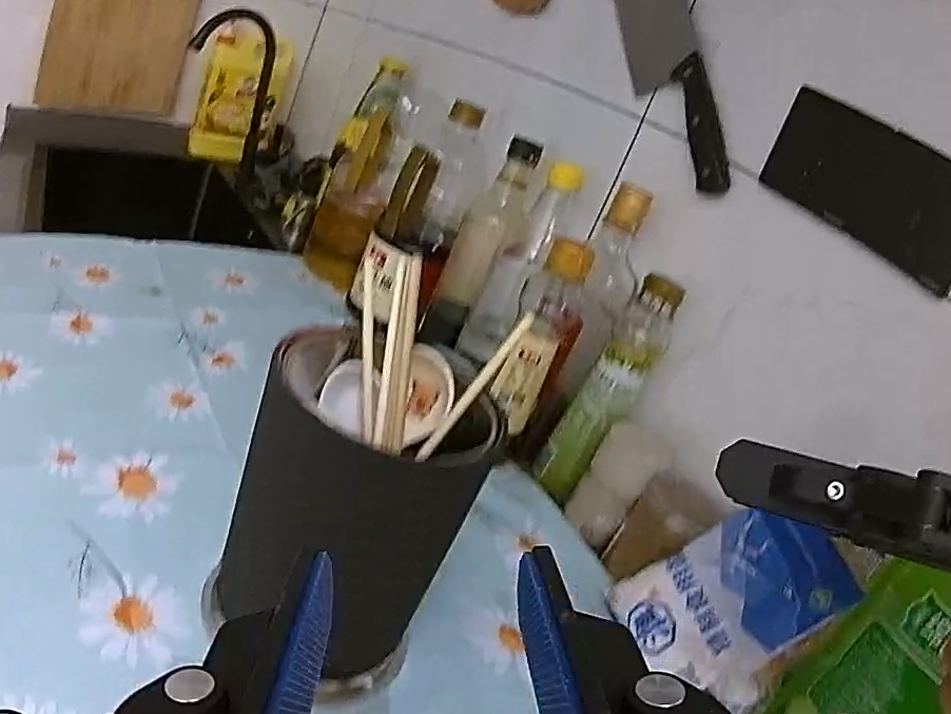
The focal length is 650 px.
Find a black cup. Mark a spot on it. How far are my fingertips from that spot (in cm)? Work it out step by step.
Where the fingertips would meet: at (429, 575), depth ≈ 13.1 cm
Black cup: at (387, 520), depth ≈ 25.6 cm
Ahead = object depth − fingertip depth = 25.6 − 13.1 = 12.5 cm
Right of the fingertips ≈ -1.7 cm
Down from the fingertips ≈ 1.1 cm
Straight-line distance = √(ahead² + right² + down²) = √(12.5² + (-1.7)² + 1.1²) = 12.7 cm
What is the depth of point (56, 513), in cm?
34.5
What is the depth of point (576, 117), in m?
0.588
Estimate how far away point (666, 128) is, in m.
0.506
